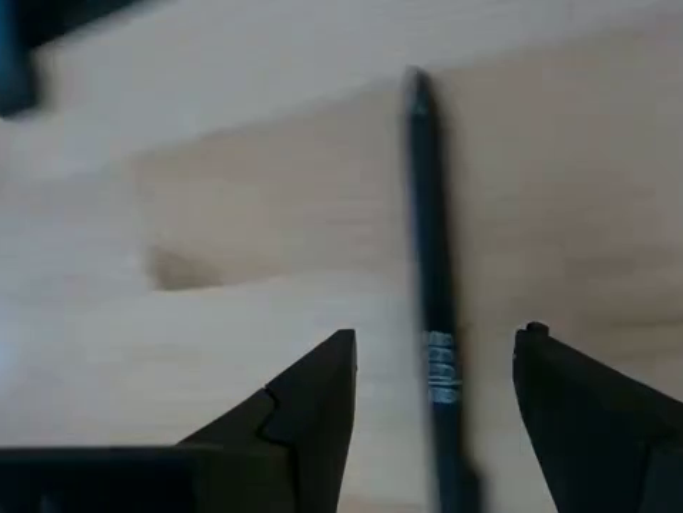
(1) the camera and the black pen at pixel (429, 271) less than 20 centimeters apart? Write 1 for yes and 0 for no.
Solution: 1
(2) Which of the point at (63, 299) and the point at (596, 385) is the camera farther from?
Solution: the point at (63, 299)
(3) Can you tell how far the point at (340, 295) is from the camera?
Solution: 14.3 centimeters
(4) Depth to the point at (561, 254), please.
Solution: 11.0 centimeters
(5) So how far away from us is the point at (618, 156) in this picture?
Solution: 10.2 centimeters
